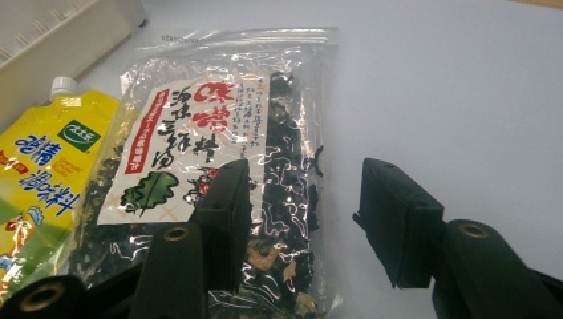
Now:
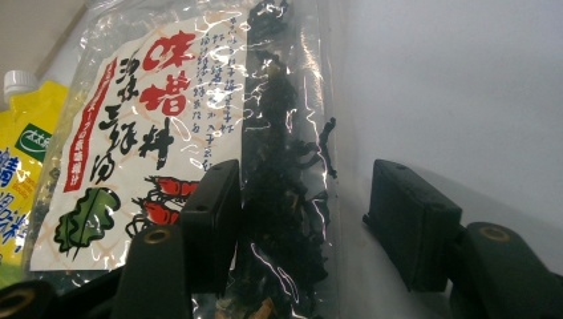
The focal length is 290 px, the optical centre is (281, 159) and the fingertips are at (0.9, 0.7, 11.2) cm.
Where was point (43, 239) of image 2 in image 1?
[109, 204]
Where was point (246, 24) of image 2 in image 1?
[269, 84]
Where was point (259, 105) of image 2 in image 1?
[276, 133]
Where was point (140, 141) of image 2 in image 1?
[193, 145]
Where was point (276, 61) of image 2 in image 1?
[284, 110]
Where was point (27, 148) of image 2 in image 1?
[69, 138]
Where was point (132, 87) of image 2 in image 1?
[185, 110]
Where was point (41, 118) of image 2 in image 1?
[84, 117]
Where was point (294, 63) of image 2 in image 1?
[297, 112]
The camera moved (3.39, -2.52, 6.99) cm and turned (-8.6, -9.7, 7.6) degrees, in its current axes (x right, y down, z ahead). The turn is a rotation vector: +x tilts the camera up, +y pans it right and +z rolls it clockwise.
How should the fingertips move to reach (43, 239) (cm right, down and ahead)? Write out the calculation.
Match in image 1: (109, 204)
Lens distortion: small
With the camera's turn undone = (109, 204) rotated by (8.6, 9.7, -7.6) degrees = (176, 176)
Disparity in x = 176 − 43 = 133 px
Pixels from centre = 176 − 281 = -105 px
Depth = (focal length × move right − pixels from centre × move ahead) ÷ disparity = (290 × 3.39 − (-105) × 6.99) ÷ 133 = (983.1 − (-733.95)) ÷ 133 = 1717.05 ÷ 133 = 12.9 cm
Right of the camera = (x − centre x) × depth ÷ focal length = (43 − 281) × 12.9 ÷ 290 = -10.6 cm
Down from the camera = (y − centre y) × depth ÷ focal length = (239 − 159) × 12.9 ÷ 290 = 3.6 cm
Offset = (right, down, depth) − fingertips = (-10.6, 3.6, 12.9) − (0.9, 0.7, 11.2) = (-11.5, 2.9, 1.7) cm
Is that point where the fingertips would close? no
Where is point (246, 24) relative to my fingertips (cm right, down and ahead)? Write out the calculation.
Match in image 1: (269, 84)
Lens distortion: small
With the camera's turn undone = (269, 84) rotated by (8.6, 9.7, -7.6) degrees = (305, 34)
Disparity in x = 305 − 246 = 59 px
Pixels from centre = 305 − 281 = 24 px
Depth = (focal length × move right − pixels from centre × move ahead) ÷ disparity = (290 × 3.39 − 24 × 6.99) ÷ 59 = (983.1 − 167.76) ÷ 59 = 815.34 ÷ 59 = 13.8 cm
Right of the camera = (x − centre x) × depth ÷ focal length = (246 − 281) × 13.8 ÷ 290 = -1.7 cm
Down from the camera = (y − centre y) × depth ÷ focal length = (24 − 159) × 13.8 ÷ 290 = -6.4 cm
Offset = (right, down, depth) − fingertips = (-1.7, -6.4, 13.8) − (0.9, 0.7, 11.2) = (-2.6, -7.1, 2.6) cm
Is that point where the fingertips would close? no
